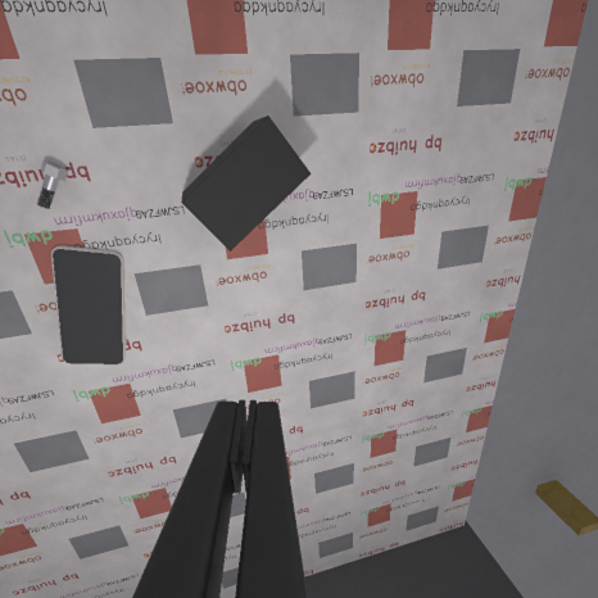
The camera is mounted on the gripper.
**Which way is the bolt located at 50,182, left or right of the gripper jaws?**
left

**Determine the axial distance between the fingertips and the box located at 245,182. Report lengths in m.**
0.286

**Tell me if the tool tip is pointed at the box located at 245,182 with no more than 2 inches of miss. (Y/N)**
Y

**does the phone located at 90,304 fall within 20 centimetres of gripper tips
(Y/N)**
N

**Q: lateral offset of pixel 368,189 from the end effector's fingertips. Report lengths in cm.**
right 10.7

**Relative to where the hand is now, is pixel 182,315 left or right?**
left

